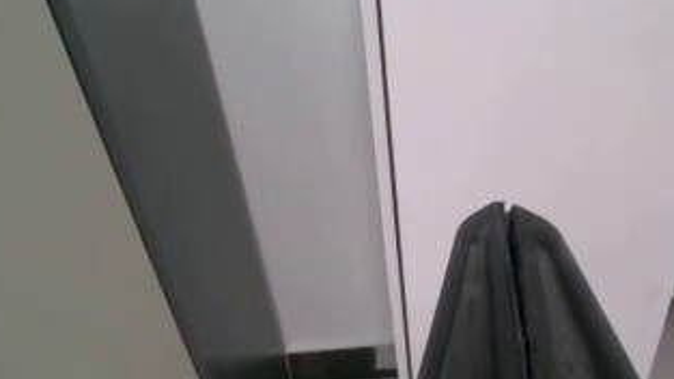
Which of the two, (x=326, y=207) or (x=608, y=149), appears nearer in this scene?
(x=608, y=149)

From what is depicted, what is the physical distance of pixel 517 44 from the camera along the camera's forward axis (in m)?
0.417

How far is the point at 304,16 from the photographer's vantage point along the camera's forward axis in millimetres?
697

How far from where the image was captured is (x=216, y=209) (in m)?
0.696

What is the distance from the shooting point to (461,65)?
42.5 cm

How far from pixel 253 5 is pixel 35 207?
290 millimetres

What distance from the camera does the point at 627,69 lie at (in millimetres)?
427

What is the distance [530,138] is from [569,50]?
0.064 meters

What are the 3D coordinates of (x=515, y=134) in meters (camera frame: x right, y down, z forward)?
(0.115, -0.036, 0.455)

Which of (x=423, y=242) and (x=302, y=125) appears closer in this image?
(x=423, y=242)

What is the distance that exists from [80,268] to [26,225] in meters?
0.046

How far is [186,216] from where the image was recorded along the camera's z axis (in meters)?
0.597

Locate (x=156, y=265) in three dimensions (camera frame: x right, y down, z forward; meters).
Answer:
(-0.127, 0.056, 0.532)

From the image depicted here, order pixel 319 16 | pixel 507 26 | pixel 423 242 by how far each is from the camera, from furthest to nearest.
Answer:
1. pixel 319 16
2. pixel 423 242
3. pixel 507 26

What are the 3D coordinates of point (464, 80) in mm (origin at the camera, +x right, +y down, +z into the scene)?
(76, -65, 432)

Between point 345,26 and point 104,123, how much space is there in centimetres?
30.5

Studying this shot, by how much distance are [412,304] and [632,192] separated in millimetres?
187

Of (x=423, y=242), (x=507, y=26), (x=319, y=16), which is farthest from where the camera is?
(x=319, y=16)

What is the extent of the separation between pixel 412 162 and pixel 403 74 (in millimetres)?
64

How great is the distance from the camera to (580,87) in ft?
1.425

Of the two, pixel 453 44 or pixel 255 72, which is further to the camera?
pixel 255 72

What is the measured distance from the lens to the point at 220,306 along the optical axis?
2.194 ft

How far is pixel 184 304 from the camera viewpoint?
565mm
